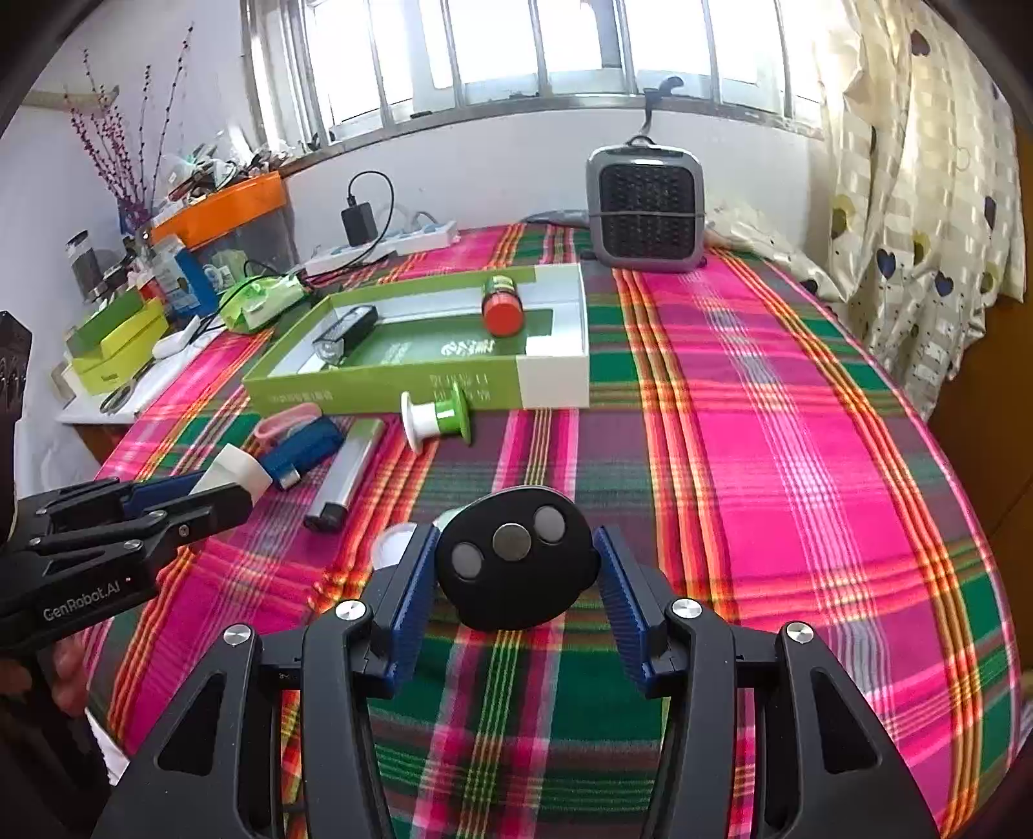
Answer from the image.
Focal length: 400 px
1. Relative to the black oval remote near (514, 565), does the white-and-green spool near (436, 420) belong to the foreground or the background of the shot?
the background
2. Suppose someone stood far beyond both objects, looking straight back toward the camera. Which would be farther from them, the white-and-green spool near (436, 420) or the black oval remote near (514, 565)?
the black oval remote
